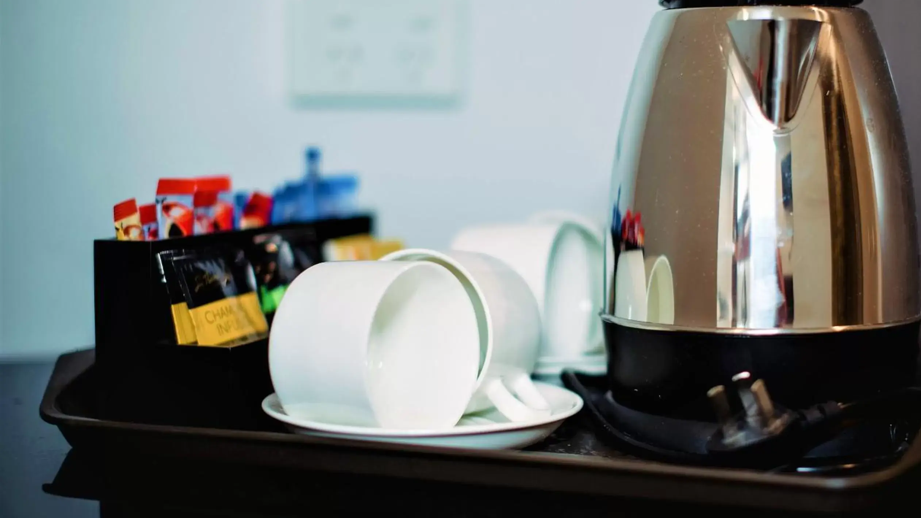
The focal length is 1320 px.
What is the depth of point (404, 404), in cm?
63.7
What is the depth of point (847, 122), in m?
0.61
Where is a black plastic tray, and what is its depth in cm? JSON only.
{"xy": [520, 469], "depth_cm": 56.0}
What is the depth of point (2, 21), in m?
0.87
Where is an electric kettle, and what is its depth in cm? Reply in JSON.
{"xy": [759, 195], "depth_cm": 59.7}
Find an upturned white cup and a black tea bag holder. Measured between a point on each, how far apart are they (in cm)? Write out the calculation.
Upturned white cup: pixel (375, 346), depth ≈ 66.3 cm
Black tea bag holder: pixel (153, 340), depth ≈ 66.3 cm
Difference in the image plane ≈ 11.1 cm
Depth difference = 66.3 - 66.3 = 0.0 cm
Total distance = √(difference in the image plane² + depth difference²) = √(11.1² + 0.0²) = 11.1 cm
